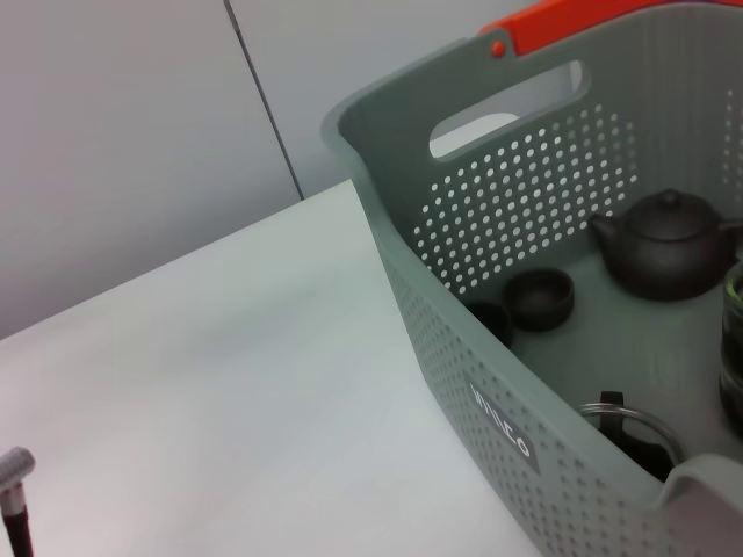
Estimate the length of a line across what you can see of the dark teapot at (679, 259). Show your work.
True size ≈ 7.1 cm
Opposite edges: (656, 193), (692, 296)
Size in the image = √((692 - 656)² + (296 - 193)²) = 109 px
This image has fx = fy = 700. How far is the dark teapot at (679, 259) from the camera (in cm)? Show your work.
Depth = focal length · true size / size in the image = 700 · 7.1 / 109 = 45.6 cm
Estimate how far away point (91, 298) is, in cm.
67.5
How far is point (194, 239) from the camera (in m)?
0.739
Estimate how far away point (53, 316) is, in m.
0.669
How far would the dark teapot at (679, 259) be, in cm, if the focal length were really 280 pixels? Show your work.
Depth = focal length · true size / size in the image = 280 · 7.1 / 109 = 18.2 cm
